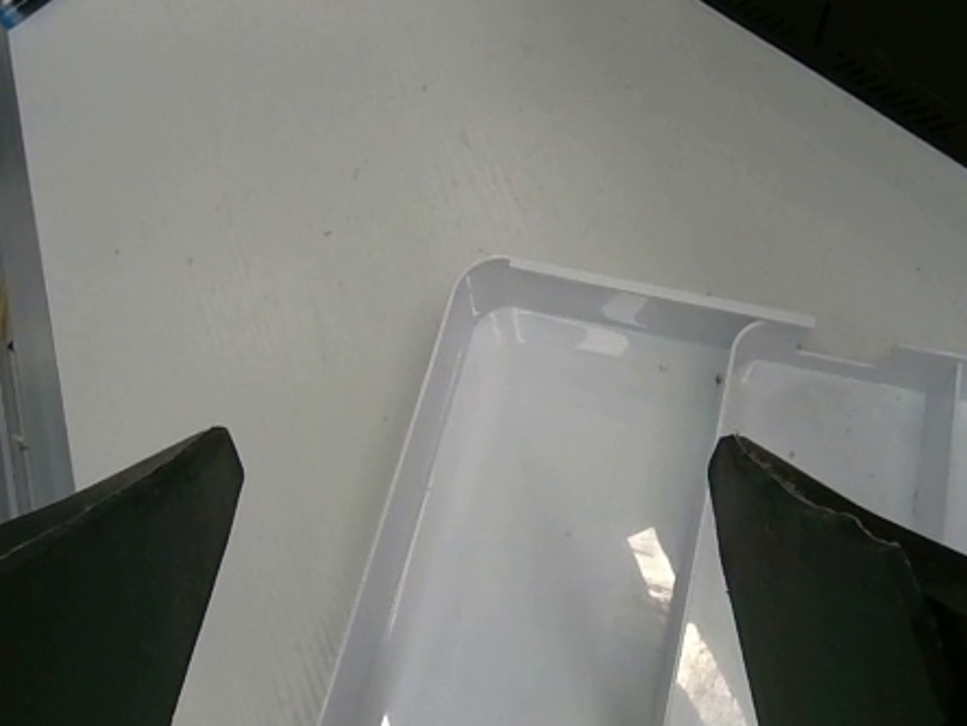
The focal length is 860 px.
How much more must the gripper move forward for its fingers to be level with the tray at [539, 703]? In m, please. -> 0.017
Need the left-right offset of the tray at [539, 703] wrt the fingertips. In m, please. Positive means left. -> -0.017
